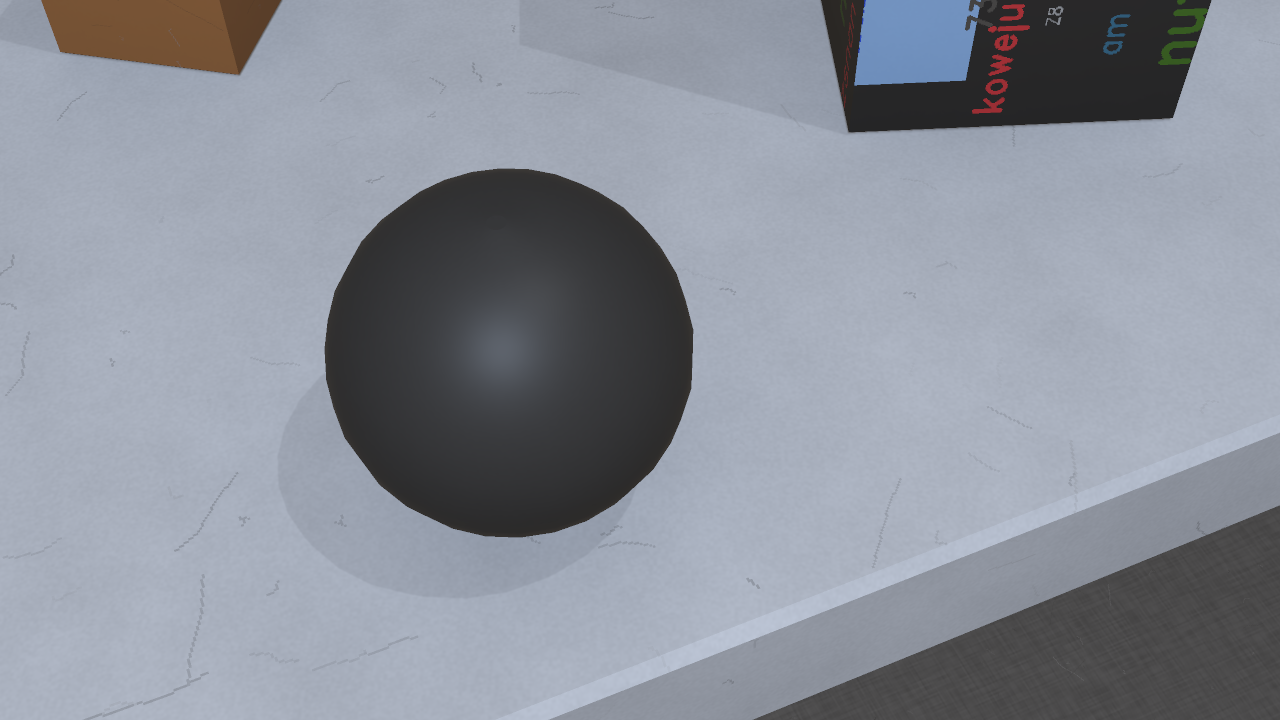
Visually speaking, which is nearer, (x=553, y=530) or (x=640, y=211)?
(x=553, y=530)

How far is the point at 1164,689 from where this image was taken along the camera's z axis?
1.247 m

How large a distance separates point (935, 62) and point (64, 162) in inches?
6.40

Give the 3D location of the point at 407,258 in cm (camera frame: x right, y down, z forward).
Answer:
(-3.1, -1.3, 20.6)

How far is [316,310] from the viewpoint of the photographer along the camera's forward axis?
26.7cm

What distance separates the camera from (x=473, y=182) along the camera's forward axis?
214 millimetres

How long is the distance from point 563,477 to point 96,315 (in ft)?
0.345

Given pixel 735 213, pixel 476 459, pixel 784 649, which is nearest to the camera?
pixel 476 459

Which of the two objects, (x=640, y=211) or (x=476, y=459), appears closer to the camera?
(x=476, y=459)

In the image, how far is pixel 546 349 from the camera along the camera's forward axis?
0.657ft

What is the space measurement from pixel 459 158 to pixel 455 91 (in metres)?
0.019

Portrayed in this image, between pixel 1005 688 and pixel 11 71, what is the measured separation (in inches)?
42.39

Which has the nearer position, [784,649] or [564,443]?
[564,443]

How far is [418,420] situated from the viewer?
203 millimetres

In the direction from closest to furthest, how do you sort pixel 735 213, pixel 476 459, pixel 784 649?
pixel 476 459 < pixel 784 649 < pixel 735 213

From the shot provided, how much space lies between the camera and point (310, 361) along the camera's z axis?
0.260 m

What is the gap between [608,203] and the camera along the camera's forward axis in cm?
21.8

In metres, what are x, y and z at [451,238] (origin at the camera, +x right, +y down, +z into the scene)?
(-0.025, -0.016, 0.205)

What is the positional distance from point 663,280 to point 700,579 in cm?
4.7

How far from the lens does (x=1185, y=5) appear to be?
0.275 metres

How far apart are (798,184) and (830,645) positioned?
89 millimetres

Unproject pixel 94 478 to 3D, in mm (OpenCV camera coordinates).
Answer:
(-86, 19, 245)

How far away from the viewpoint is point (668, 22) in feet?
1.041
